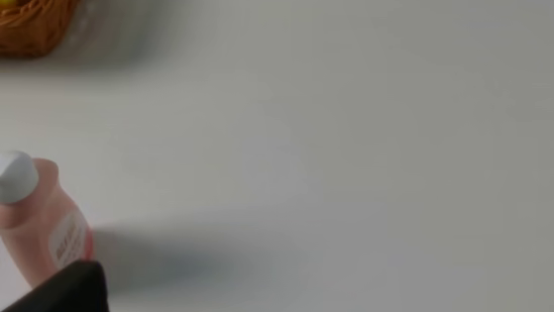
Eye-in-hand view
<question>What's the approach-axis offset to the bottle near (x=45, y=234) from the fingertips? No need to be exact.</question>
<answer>21 centimetres</answer>
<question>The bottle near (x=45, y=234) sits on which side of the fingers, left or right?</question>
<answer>left</answer>
